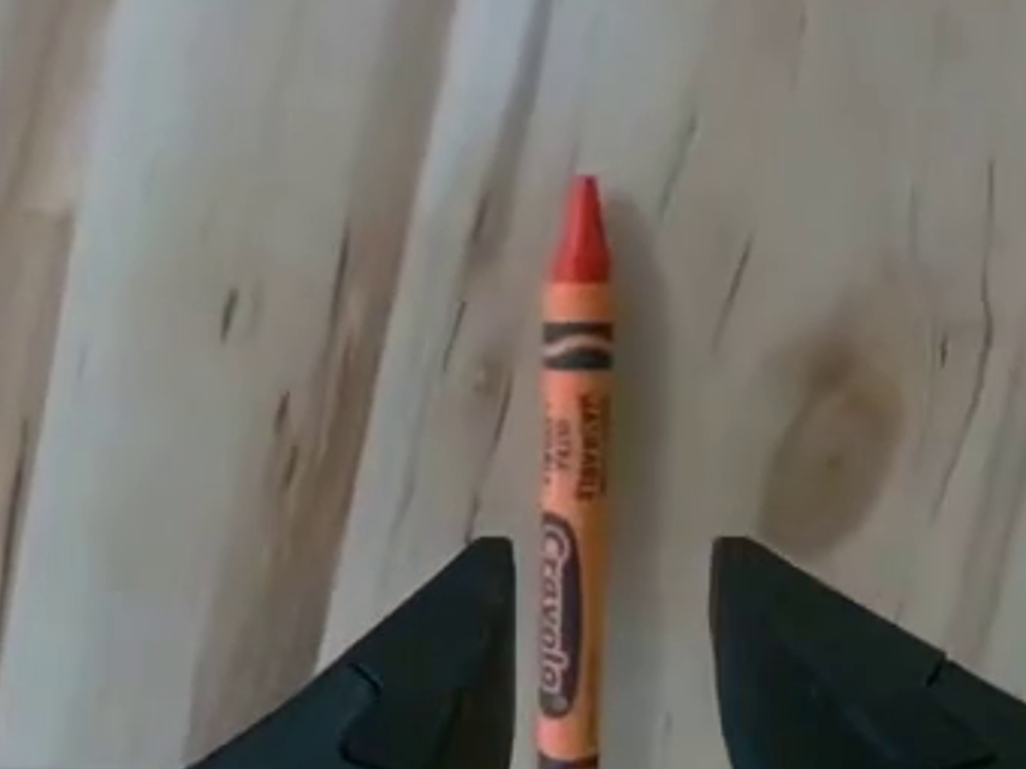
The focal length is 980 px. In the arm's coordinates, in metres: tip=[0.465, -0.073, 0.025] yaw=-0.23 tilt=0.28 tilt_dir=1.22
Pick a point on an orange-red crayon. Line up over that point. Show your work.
Orange-red crayon: at (574, 471)
Spot straight below the gripper: (603, 547)
Offset right in the picture ≈ -0.004 m
Offset up in the picture ≈ 0.010 m
Picture right, in the arm's axes = (cos(yaw), sin(yaw)) = (cos(-0.23), sin(-0.23)) = (0.974, -0.228)
Picture up, in the arm's axes = (-sin(yaw), cos(yaw)) = (0.228, 0.974)
Move = offset right × picture right + offset up × picture up = -0.004 × (0.974, -0.228) + 0.010 × (0.228, 0.974) = (-0.002, 0.011) m
New position = tip + move = (0.465, -0.073) + (-0.002, 0.011) = (0.463, -0.062) m
Length of the move = √((-0.002)² + 0.011²) = 0.011 m
Lined up already (within 0.02 m)? 0.011 < 0.02, so yes
